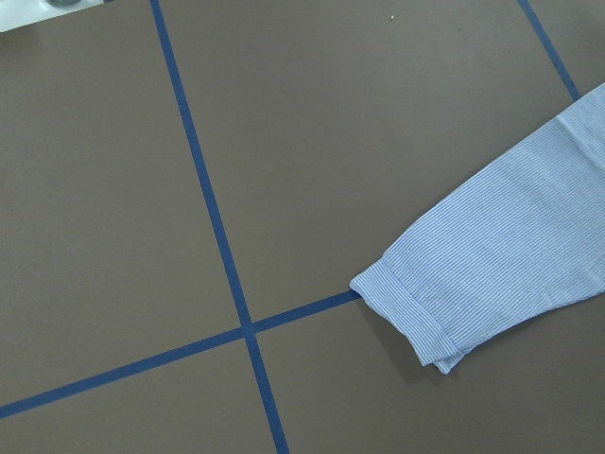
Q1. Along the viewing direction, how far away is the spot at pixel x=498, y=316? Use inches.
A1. 16 in.

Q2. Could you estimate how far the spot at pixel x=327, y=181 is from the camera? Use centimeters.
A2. 44 cm.

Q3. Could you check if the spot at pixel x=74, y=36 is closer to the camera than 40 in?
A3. Yes.

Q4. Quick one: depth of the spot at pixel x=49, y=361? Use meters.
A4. 0.40 m.

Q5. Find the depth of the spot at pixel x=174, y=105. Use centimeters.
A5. 47 cm.

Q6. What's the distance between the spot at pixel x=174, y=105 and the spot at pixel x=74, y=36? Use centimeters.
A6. 15 cm.

